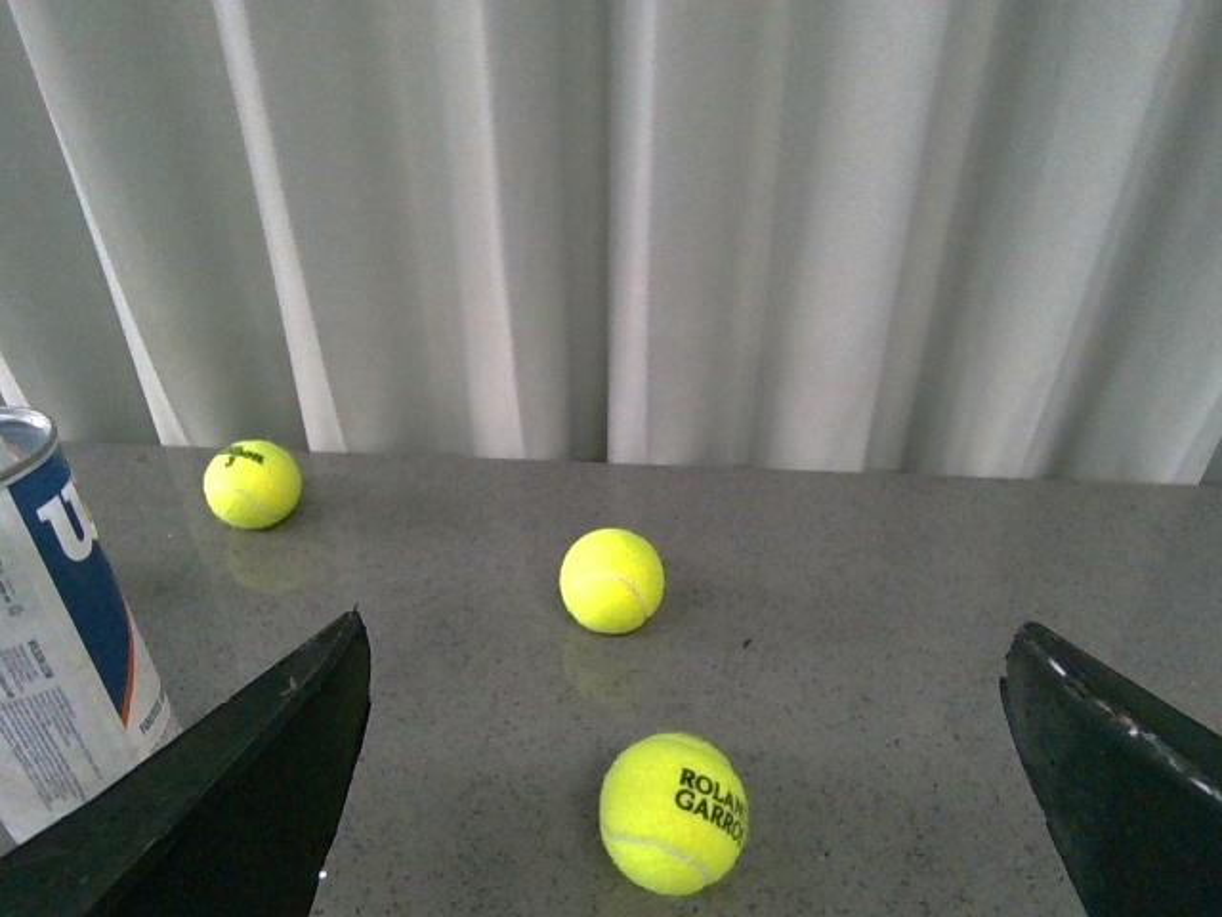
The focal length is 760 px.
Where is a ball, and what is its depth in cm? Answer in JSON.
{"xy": [673, 803], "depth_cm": 32.2}
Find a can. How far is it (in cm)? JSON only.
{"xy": [86, 711], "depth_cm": 29.4}
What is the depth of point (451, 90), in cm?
55.2
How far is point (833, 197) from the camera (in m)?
0.578
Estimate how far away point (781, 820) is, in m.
0.385
